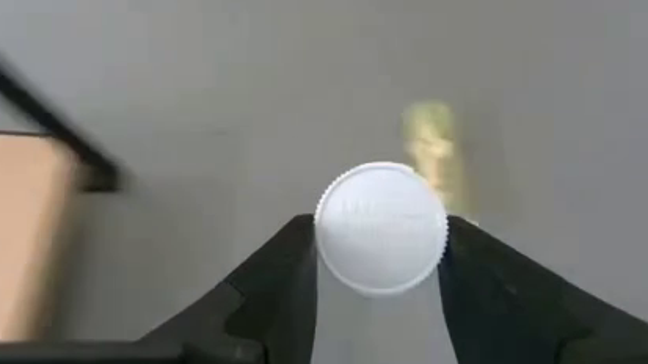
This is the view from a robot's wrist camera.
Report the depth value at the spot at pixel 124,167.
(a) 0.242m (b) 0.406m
a

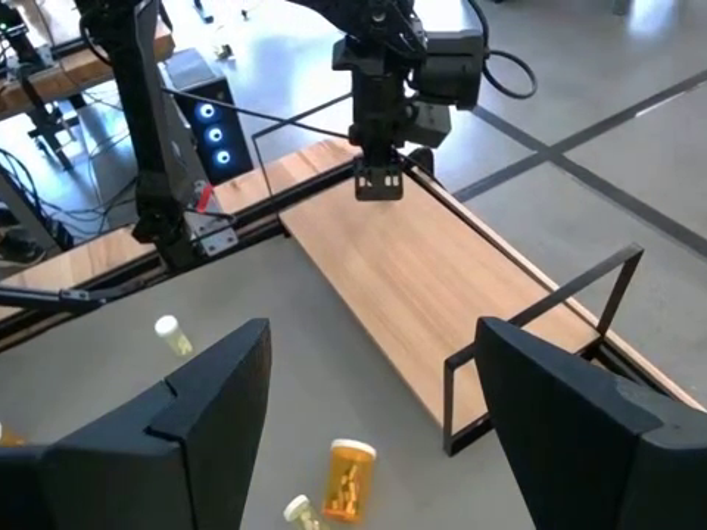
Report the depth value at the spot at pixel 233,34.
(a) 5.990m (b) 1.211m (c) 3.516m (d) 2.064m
c

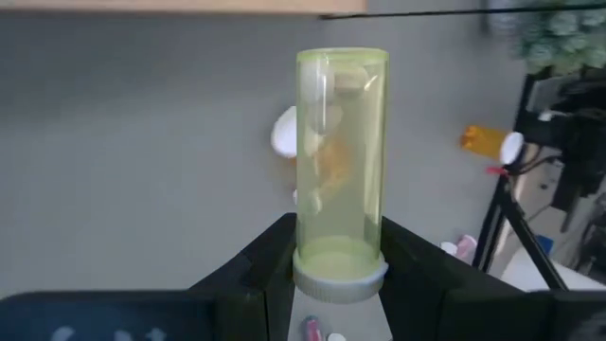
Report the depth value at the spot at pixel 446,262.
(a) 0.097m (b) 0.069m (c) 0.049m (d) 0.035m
b

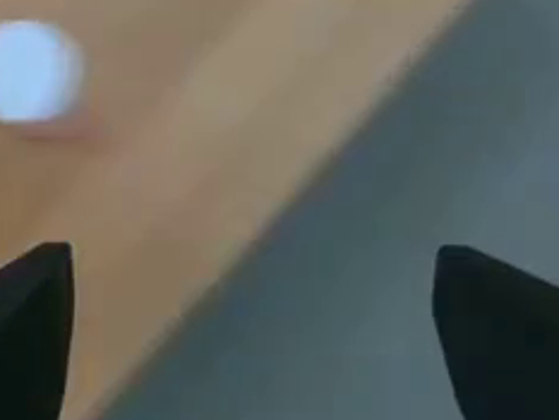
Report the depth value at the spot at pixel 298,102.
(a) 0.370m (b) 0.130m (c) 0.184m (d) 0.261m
d

